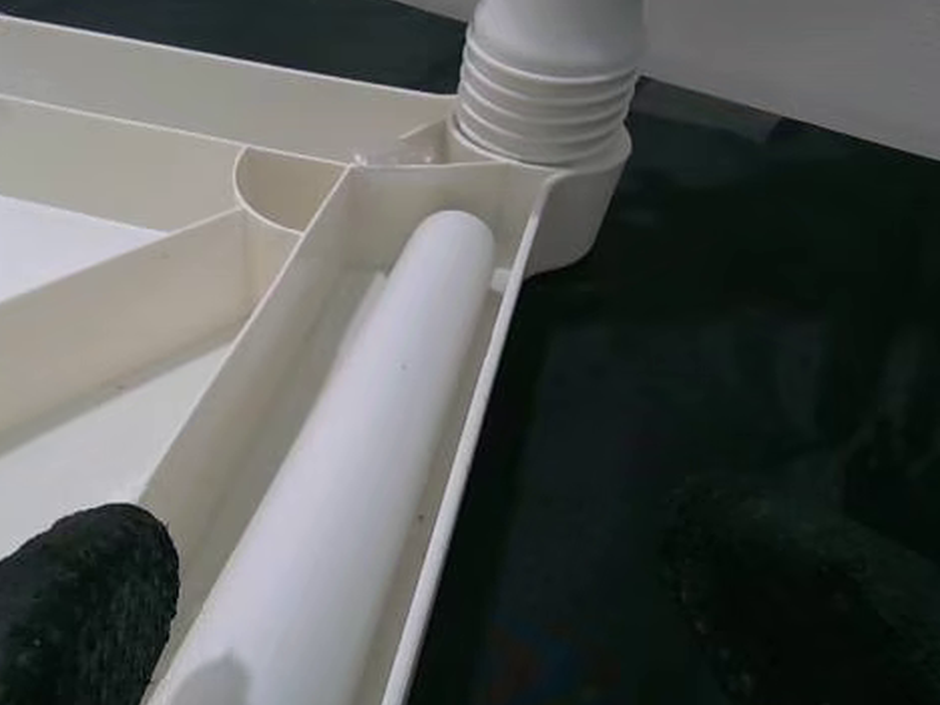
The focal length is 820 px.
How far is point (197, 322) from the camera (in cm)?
21.3
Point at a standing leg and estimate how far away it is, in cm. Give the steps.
Pixel: (545, 93)
Edges: (462, 53), (638, 75)
Size in pixels = sqrt((638 - 462)**2 + (75 - 53)**2) = 177 px
Physical size ~ 4.8 cm
Distance = focal length * physical size / size in pixels = 820 * 4.8 / 177 = 22.2 cm
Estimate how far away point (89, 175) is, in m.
0.25
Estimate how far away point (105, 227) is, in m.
0.25
